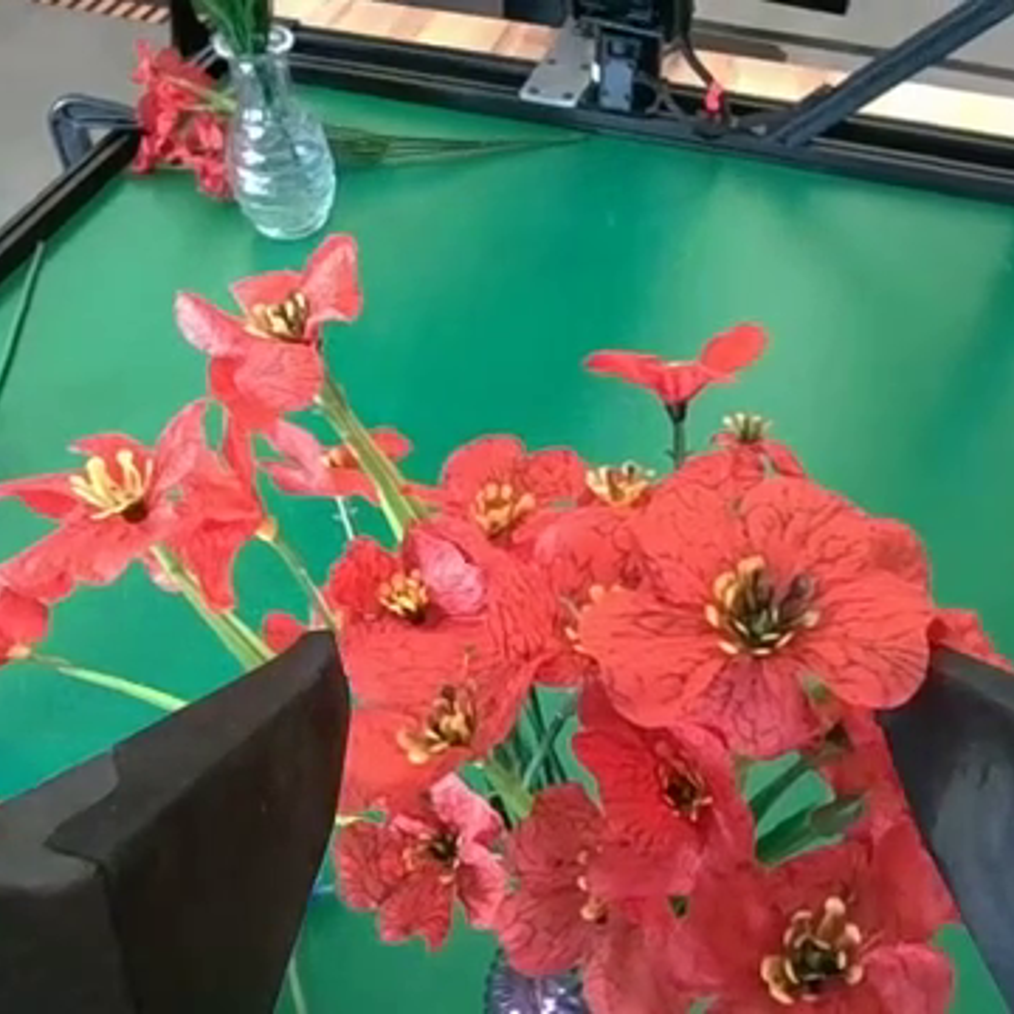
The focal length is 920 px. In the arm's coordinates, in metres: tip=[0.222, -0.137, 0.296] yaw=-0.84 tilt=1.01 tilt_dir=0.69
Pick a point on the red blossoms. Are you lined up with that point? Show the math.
Red blossoms: at (716, 609)
Going straight down, the gripper lands at: (624, 674)
Offset right in the image ~ 0.010 m
Offset up in the image ~ 0.003 m
Image right, in the arm's axes = (cos(yaw), sin(yaw)) = (cos(-0.84), sin(-0.84)) = (0.667, -0.745)
Image up, in the arm's axes = (-sin(yaw), cos(yaw)) = (0.745, 0.667)
Move = offset right * image right + offset up * image up = 0.010 * (0.667, -0.745) + 0.003 * (0.745, 0.667) = (0.009, -0.005) m
Goal = tip + move = (0.222, -0.137) + (0.009, -0.005) = (0.231, -0.142) m
Distance to move = sqrt(0.009**2 + (-0.005)**2) = 0.010 m
Lined up (within 0.02 m)? 0.010 < 0.02, so yes
